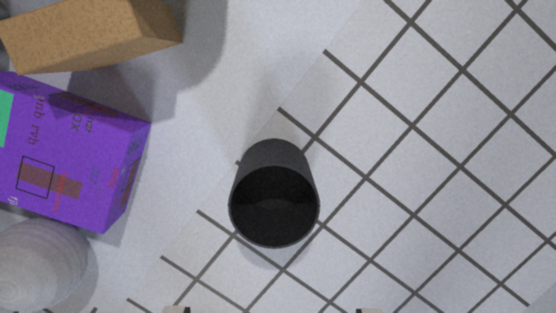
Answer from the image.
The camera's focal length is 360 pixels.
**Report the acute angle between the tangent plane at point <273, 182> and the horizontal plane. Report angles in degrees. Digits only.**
0

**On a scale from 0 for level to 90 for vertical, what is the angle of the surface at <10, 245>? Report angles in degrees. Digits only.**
51

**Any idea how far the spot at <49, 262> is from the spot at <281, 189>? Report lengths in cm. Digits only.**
15.6

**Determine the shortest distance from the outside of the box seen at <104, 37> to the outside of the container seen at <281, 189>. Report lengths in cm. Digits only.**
8.3

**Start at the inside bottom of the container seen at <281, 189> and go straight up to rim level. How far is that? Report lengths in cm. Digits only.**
5.5

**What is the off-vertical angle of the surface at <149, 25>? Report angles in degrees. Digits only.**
0

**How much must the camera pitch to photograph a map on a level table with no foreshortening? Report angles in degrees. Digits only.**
16

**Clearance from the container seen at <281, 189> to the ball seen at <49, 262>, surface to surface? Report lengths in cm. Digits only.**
11.5

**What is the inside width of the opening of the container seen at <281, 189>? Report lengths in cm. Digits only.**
5.0

